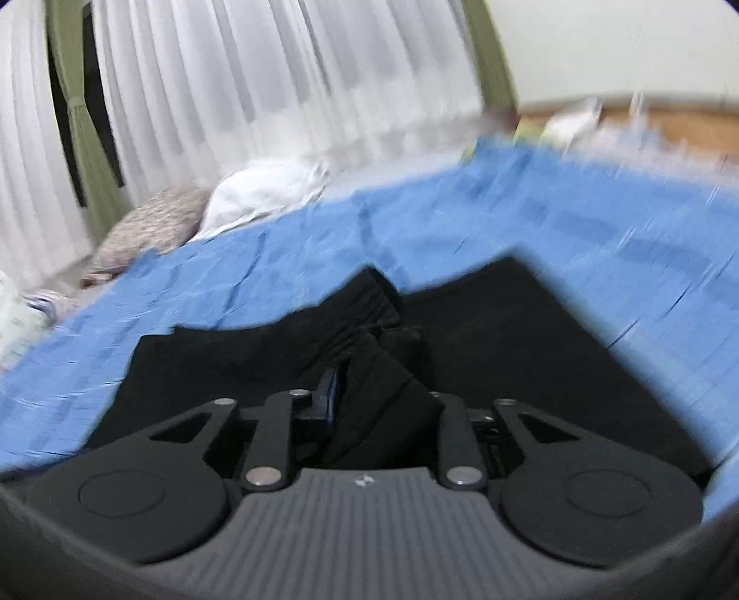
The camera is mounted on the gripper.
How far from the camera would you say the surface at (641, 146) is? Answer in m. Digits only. 0.566
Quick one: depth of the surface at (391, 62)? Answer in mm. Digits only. 1427
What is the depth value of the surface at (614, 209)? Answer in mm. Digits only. 316
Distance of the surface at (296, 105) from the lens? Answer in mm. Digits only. 1491
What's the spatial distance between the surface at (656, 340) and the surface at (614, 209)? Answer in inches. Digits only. 9.5
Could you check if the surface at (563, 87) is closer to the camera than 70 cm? nope
